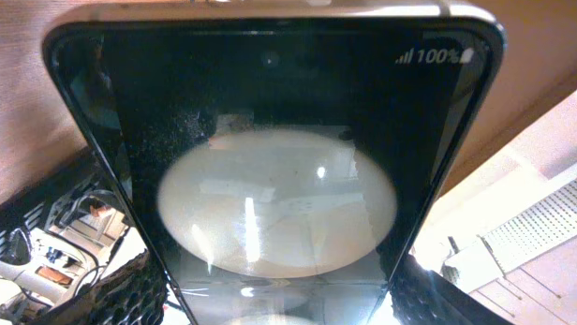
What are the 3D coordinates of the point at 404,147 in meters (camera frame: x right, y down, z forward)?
(0.024, -0.003, 0.065)

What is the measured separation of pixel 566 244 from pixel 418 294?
2391 mm

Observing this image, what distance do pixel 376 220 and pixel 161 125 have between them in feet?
0.183

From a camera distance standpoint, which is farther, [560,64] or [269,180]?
[560,64]

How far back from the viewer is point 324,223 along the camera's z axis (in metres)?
0.079

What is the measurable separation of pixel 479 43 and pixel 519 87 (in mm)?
993

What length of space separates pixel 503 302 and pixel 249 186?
2.570 meters

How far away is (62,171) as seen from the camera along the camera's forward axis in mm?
378

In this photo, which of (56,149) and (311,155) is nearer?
(311,155)

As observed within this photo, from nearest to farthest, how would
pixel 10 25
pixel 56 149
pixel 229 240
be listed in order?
pixel 229 240 → pixel 10 25 → pixel 56 149

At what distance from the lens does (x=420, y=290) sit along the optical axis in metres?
0.079

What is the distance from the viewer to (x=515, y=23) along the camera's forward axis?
75.8 cm

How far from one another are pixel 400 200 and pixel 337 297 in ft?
0.145

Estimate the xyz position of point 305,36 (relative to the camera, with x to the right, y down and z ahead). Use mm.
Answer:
(3, -21, 51)

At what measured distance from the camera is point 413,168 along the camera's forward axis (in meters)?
0.068

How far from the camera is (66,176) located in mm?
378

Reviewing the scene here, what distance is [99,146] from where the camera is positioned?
64 mm

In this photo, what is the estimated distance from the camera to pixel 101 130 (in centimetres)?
6.2

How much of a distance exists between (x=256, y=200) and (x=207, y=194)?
0.012 m

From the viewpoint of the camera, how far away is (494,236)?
1893mm

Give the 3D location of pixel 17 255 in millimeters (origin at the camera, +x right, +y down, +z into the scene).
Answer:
(-332, 113, 365)

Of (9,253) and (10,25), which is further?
(9,253)

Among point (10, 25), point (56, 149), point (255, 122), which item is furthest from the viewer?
point (56, 149)
